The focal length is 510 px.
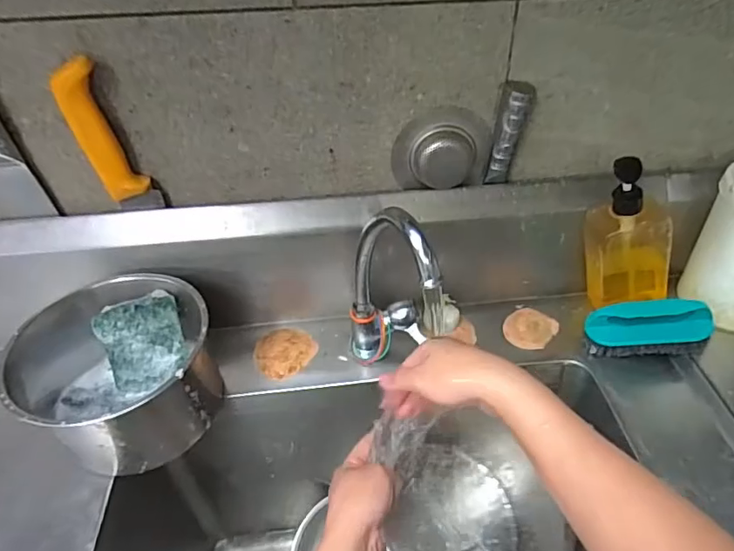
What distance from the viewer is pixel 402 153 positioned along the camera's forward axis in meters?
0.544

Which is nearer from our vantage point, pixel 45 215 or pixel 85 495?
pixel 85 495

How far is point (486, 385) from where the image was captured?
354mm

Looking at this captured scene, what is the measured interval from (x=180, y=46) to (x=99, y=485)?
41.3 cm

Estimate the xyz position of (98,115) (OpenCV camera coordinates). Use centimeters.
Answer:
(-24.3, -14.6, 47.5)

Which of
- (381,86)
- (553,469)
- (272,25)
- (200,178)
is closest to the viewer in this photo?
(553,469)

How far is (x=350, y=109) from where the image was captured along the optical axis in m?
0.509

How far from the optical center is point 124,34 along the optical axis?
1.469 ft

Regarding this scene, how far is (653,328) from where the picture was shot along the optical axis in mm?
560

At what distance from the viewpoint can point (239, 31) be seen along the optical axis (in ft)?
1.482

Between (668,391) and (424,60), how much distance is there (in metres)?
0.446

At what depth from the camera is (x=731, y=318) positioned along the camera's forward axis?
56.4 cm

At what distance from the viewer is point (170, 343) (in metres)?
0.554

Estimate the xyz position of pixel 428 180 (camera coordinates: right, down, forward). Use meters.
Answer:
(0.068, -0.103, 0.546)

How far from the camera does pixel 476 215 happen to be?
0.569 metres

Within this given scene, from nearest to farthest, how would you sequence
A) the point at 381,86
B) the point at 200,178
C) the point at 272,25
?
the point at 272,25 → the point at 381,86 → the point at 200,178

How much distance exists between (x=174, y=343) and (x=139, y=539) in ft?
0.682

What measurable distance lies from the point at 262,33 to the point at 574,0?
11.35 inches

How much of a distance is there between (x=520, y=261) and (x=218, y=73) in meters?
0.391

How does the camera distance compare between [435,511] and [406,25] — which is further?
[435,511]

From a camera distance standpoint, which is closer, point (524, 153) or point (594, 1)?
point (594, 1)

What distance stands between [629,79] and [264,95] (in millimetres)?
375

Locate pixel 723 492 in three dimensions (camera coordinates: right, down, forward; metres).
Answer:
(0.330, 0.200, 0.451)
